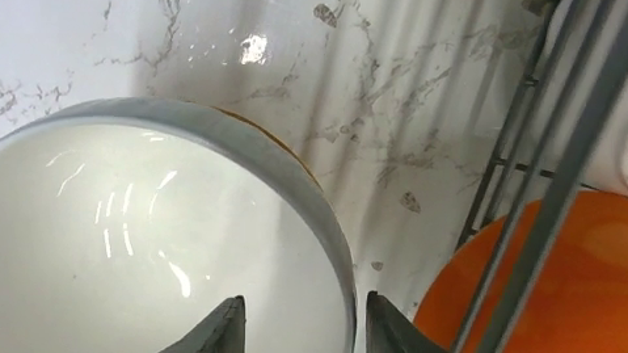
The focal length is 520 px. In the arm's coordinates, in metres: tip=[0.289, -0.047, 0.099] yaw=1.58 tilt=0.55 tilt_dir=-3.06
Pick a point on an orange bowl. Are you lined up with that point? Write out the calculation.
Orange bowl: at (619, 324)
Where the gripper would land: (315, 221)
Error right in the image: about 0.091 m
Error up in the image: about -0.004 m
Image right, in the arm's axes = (cos(yaw), sin(yaw)) = (cos(1.58), sin(1.58)) = (-0.009, 1.000)
Image up, in the arm's axes = (-sin(yaw), cos(yaw)) = (-1.000, -0.009)
Move = error right * image right + error up * image up = 0.091 * (-0.009, 1.000) + (-0.004) * (-1.000, -0.009) = (0.003, 0.091) m
Target = tip + move = (0.289, -0.047) + (0.003, 0.091) = (0.292, 0.044) m
Length of the move = sqrt(0.003^2 + 0.091^2) = 0.091 m
Lined up (within 0.02 m)? 0.091 >= 0.02, so no
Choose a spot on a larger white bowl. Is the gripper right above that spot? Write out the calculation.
Larger white bowl: at (50, 226)
Where the gripper would land: (315, 221)
Error right in the image: about -0.084 m
Error up in the image: about 0.018 m
Image right, in the arm's axes = (cos(yaw), sin(yaw)) = (cos(1.58), sin(1.58)) = (-0.009, 1.000)
Image up, in the arm's axes = (-sin(yaw), cos(yaw)) = (-1.000, -0.009)
Move = error right * image right + error up * image up = -0.084 * (-0.009, 1.000) + 0.018 * (-1.000, -0.009) = (-0.017, -0.084) m
Target = tip + move = (0.289, -0.047) + (-0.017, -0.084) = (0.272, -0.131) m
Length of the move = sqrt((-0.017)^2 + (-0.084)^2) = 0.086 m
Lined up (within 0.02 m)? 0.086 >= 0.02, so no
